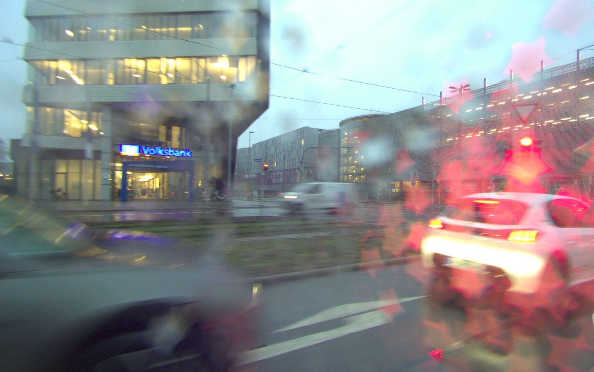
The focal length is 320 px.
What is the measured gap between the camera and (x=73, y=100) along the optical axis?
28.1 meters

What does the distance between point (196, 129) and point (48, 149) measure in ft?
47.6

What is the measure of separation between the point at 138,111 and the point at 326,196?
22534mm

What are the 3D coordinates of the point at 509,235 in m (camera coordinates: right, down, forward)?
(2.75, 0.62, 4.22)

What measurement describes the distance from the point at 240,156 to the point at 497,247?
44.4m

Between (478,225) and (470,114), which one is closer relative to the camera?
(478,225)

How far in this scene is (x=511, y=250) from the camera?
4.15m

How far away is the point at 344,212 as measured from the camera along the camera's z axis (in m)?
20.5

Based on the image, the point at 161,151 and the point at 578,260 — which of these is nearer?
the point at 578,260

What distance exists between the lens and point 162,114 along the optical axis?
32.9 m

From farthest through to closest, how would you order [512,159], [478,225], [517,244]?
[512,159], [478,225], [517,244]

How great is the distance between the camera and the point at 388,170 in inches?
1796

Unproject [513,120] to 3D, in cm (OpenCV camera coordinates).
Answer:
(772, -224, 1158)

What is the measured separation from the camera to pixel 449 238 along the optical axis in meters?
4.80

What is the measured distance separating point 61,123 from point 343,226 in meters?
30.2

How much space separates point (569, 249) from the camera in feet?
14.4

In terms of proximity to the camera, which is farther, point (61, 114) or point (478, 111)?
point (61, 114)

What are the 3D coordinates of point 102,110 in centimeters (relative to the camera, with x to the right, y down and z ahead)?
(-1715, -638, 2837)

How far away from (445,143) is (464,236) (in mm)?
80528

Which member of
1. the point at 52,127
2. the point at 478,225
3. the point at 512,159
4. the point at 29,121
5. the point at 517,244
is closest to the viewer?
the point at 517,244

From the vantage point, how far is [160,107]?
30.1m

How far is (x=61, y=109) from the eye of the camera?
29.5 m

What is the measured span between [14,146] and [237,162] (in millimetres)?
24497
